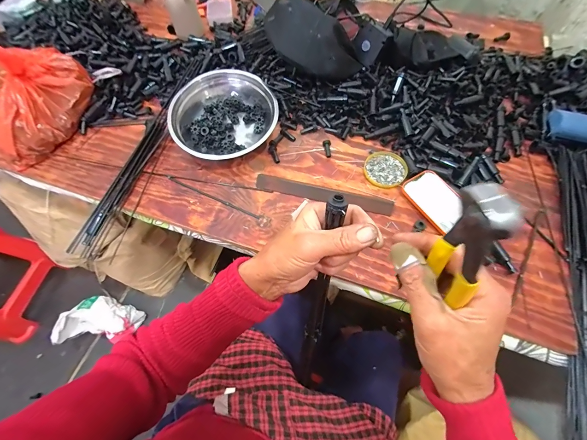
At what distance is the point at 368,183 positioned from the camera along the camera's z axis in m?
0.56

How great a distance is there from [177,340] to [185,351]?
0.01 metres

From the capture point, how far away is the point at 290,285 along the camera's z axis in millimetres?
274

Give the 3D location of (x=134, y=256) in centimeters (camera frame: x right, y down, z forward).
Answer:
(-59.0, 13.6, 101.3)

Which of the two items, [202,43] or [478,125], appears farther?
[202,43]

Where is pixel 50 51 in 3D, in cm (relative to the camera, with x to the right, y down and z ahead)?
(-57.0, -39.5, 64.2)

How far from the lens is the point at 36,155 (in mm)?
591

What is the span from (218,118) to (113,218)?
301 millimetres

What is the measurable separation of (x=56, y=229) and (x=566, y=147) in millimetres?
1358

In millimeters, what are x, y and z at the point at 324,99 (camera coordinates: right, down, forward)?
(73, -285, 644)

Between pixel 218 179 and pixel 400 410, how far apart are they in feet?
2.33

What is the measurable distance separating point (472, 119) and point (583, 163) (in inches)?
8.37

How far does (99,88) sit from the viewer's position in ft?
2.18

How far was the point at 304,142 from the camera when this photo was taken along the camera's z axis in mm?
612

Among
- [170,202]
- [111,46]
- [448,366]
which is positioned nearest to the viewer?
[448,366]

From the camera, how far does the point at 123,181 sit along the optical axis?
551 mm

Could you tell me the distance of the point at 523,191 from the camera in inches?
20.87

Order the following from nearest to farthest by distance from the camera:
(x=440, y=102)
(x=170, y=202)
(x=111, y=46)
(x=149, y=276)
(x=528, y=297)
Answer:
(x=528, y=297), (x=170, y=202), (x=440, y=102), (x=111, y=46), (x=149, y=276)

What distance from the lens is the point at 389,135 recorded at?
24.07 inches

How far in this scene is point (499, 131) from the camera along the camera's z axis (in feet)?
1.93

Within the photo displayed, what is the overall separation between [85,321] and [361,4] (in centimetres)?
152.4

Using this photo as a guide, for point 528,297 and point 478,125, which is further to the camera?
point 478,125

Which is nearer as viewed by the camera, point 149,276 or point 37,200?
point 37,200
